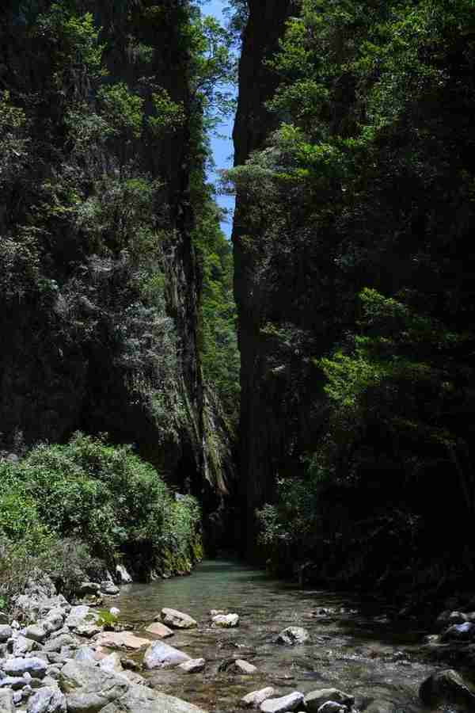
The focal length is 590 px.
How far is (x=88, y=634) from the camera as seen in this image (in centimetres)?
661

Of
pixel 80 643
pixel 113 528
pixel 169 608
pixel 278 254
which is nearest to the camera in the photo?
pixel 80 643

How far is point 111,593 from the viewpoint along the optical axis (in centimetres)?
1025

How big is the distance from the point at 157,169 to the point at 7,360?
10518mm

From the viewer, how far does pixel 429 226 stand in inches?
401

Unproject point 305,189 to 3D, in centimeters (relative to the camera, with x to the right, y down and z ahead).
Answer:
(194, -473, 1688)

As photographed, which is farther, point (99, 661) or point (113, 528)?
point (113, 528)

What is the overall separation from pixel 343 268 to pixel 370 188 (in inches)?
82.5

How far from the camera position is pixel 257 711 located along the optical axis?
4438 mm

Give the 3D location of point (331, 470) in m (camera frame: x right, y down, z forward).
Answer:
(1.89, 2.31, 11.99)

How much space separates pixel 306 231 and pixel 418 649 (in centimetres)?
1327

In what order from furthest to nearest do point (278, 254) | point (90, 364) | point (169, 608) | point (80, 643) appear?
point (278, 254)
point (90, 364)
point (169, 608)
point (80, 643)

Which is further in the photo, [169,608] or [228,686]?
[169,608]

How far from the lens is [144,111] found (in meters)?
20.7

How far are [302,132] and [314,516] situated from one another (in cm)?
1127

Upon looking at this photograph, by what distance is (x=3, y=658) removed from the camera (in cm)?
502

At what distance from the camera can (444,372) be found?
27.6 ft

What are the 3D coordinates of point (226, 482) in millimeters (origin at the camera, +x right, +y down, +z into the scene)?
(-577, 6311, 29891)

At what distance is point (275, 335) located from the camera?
19.1 metres

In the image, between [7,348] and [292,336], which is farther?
[292,336]

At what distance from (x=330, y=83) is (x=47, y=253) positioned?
31.9 feet

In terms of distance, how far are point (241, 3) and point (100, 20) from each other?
12.3 m

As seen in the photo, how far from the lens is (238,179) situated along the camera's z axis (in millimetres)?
20359
